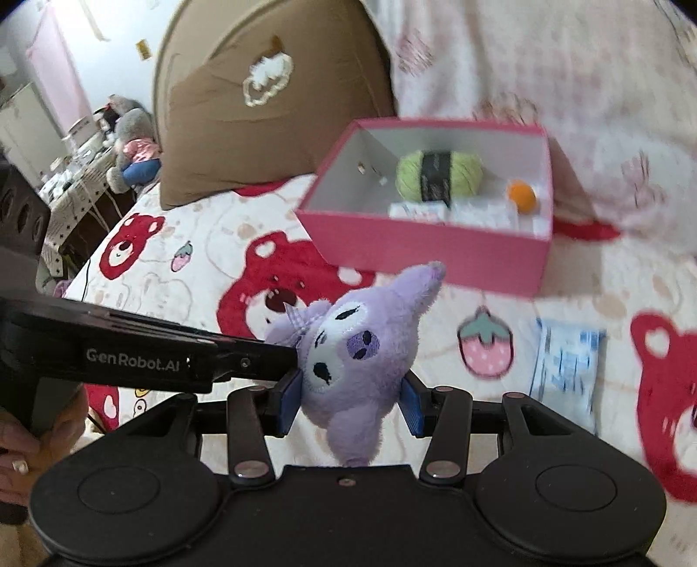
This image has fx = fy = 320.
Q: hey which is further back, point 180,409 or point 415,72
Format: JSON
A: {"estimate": "point 415,72"}
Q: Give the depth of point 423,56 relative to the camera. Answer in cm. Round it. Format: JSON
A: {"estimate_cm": 35}
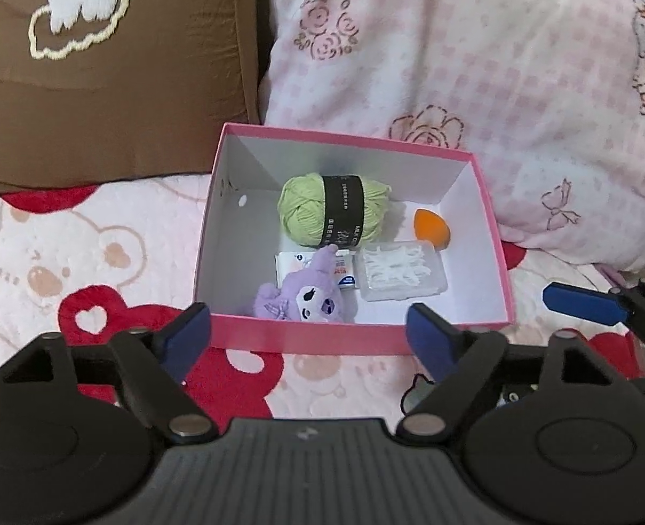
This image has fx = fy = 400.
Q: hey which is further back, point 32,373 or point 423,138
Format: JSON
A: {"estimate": "point 423,138"}
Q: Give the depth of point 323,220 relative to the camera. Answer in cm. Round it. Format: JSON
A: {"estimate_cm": 41}
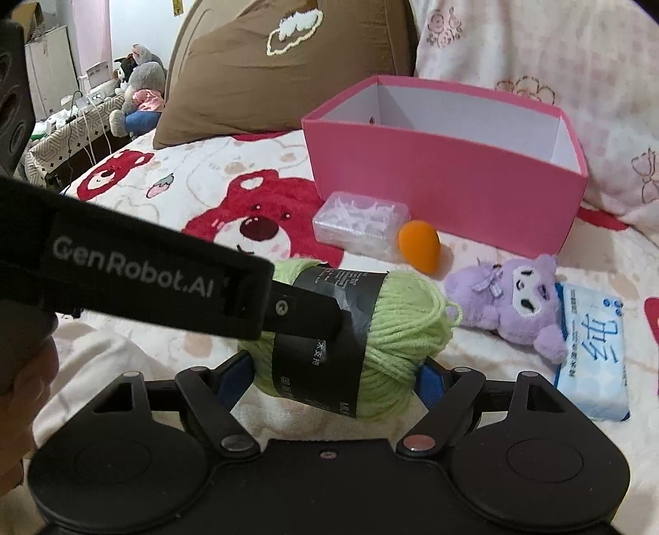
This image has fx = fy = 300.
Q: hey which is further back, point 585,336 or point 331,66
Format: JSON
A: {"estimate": "point 331,66"}
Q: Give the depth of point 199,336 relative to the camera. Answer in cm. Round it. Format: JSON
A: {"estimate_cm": 25}
